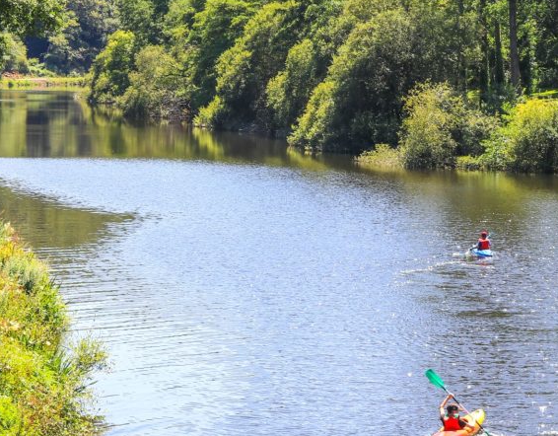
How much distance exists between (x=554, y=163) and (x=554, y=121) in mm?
2891

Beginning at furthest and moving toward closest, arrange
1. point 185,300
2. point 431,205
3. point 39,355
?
point 431,205, point 185,300, point 39,355

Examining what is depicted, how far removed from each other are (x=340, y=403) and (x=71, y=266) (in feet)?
59.6

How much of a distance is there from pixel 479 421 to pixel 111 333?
40.6ft

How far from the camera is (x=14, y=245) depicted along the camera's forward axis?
36062mm

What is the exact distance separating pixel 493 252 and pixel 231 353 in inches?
690

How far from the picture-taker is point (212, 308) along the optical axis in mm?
35395

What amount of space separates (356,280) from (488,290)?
4851 millimetres

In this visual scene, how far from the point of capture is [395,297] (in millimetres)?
36792

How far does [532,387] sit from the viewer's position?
26850mm

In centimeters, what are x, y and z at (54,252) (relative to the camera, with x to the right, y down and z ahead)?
(-876, 135, 4432)

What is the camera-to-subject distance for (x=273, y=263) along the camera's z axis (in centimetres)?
4283

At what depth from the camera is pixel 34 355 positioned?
2417 centimetres

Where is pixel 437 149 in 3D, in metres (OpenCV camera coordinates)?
(11.27, -4.89, 78.84)

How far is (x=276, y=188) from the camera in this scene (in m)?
66.8

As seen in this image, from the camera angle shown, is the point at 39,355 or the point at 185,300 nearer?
the point at 39,355

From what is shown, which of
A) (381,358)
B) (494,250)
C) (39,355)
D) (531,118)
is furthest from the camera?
(531,118)

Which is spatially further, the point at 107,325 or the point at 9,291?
the point at 107,325

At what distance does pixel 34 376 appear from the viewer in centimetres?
2286

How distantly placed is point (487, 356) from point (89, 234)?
24.1 m

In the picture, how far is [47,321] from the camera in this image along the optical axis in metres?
28.5

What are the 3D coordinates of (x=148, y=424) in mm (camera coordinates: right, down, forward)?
(-2859, 4532, 24479)

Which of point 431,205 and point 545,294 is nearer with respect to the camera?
point 545,294
